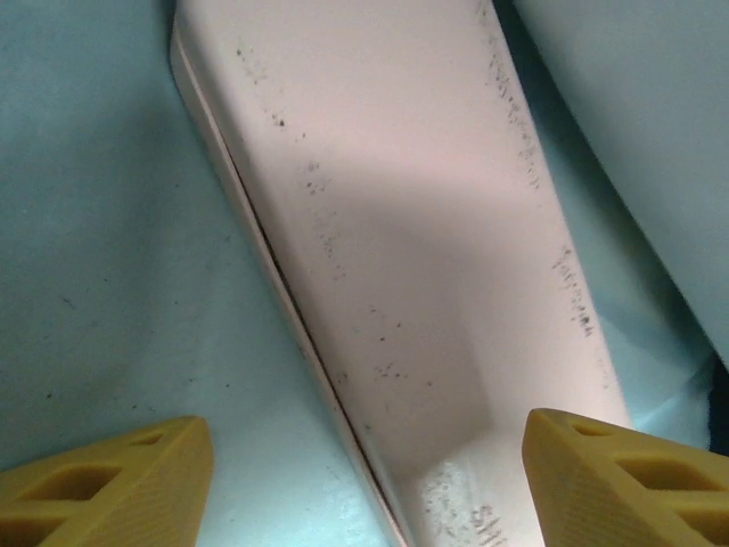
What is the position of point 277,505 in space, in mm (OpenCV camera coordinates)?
(-19, 54, 102)

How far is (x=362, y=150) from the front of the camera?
0.084 metres

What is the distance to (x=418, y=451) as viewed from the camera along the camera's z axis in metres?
0.091

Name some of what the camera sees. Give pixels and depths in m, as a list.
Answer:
- pale pink flat case (399,228): 0.087 m

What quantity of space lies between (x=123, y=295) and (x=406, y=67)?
0.072m

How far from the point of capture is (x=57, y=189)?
0.083 m

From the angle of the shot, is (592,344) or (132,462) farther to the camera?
(592,344)

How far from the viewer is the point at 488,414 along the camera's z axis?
9.6 centimetres

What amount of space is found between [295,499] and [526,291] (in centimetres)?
7.2

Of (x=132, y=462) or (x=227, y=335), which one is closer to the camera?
(x=132, y=462)

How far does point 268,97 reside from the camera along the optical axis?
7.7cm

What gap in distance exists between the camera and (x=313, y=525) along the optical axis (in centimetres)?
10.6

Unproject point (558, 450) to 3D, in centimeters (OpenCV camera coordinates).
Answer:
(3.5, 3.2, 7.8)

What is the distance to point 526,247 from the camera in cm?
9.8

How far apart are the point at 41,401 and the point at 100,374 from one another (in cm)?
1.1

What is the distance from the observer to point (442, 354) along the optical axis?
0.092 meters

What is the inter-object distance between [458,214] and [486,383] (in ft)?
0.121
